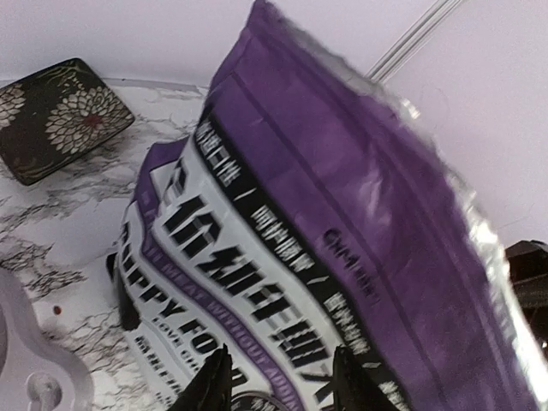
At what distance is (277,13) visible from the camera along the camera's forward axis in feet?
0.359

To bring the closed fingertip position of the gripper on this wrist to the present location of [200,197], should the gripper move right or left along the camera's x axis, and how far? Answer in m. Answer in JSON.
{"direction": "left", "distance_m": 0.037}

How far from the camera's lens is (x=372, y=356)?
0.122 metres

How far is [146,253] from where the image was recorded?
0.463 ft

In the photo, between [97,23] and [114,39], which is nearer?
[97,23]

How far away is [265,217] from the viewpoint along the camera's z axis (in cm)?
12.4

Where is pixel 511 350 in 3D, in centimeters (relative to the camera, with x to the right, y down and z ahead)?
(9.1, 5.5, 7.9)

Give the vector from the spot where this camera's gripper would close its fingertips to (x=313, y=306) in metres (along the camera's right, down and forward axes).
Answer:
(0.016, -0.006, 0.042)

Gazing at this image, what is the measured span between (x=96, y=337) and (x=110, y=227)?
0.132m

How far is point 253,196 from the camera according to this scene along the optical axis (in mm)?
124

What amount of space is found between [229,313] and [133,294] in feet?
0.215

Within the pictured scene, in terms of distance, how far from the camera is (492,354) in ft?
0.276

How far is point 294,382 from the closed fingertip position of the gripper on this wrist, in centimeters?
7.2

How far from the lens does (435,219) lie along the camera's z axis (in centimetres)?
9.7

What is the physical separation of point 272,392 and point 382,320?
87mm

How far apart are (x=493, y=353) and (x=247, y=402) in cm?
14.4

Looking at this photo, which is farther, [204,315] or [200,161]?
[204,315]

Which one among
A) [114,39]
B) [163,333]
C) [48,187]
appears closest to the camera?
[163,333]

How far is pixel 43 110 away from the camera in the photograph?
30.6cm

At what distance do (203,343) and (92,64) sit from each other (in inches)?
18.98

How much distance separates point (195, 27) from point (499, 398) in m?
0.560

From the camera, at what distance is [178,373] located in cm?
17.5

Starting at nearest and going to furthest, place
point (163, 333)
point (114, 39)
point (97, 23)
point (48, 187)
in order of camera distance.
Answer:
point (163, 333) < point (48, 187) < point (97, 23) < point (114, 39)

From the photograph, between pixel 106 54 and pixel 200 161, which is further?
pixel 106 54

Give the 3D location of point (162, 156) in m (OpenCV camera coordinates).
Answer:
(-0.066, -0.031, 0.151)

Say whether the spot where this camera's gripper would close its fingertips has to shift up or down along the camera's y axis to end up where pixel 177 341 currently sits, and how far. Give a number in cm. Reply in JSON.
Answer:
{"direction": "down", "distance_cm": 3.3}

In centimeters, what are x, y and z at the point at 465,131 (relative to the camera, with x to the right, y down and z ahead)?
(38.2, -16.4, 49.5)
